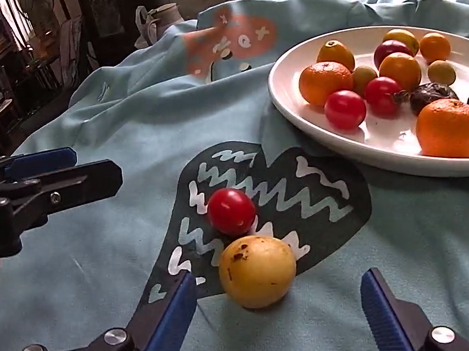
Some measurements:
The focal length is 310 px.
Input: With two side-by-side cameras at this spot, which would have the smaller pixel offset between views: the yellow fruit @ (258, 265) or the red tomato @ (381, 90)? Format: JSON
Output: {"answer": "the red tomato"}
Input: If someone wrongly assumed the red tomato @ (381, 90) and the yellow fruit @ (258, 265) were equally far from the camera, would they underestimate or overestimate how big the red tomato @ (381, 90) is compared with the yellow fruit @ (258, 265)? Format: JSON
Output: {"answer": "underestimate"}
Input: Would nudging the red tomato @ (381, 90) leftward in the camera's view give it more room from the yellow fruit @ (258, 265)? Format: JSON
Output: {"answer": "no"}
Input: In a pixel editor, which arrow, right or left, would you hold to drag a marker placed on the red tomato @ (381, 90) over to the yellow fruit @ (258, 265)? Format: JSON
Output: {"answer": "left"}
